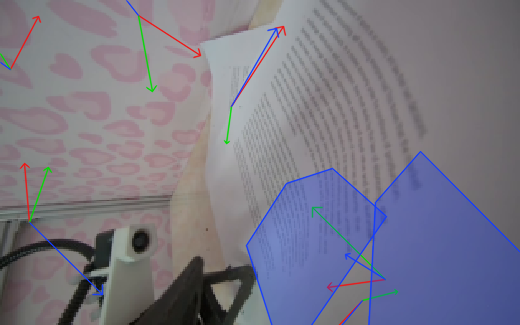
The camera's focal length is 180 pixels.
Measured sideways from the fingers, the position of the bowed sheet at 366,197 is 0.060 m right.
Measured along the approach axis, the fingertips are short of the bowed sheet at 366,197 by 0.018 m.
